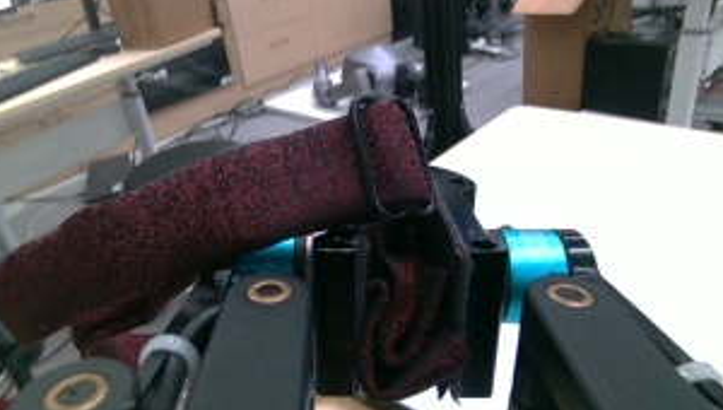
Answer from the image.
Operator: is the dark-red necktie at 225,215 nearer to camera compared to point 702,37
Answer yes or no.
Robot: Yes.
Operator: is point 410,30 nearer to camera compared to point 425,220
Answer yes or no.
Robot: No.
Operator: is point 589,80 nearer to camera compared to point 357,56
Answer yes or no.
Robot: Yes.
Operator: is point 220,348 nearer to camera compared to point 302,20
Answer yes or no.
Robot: Yes.
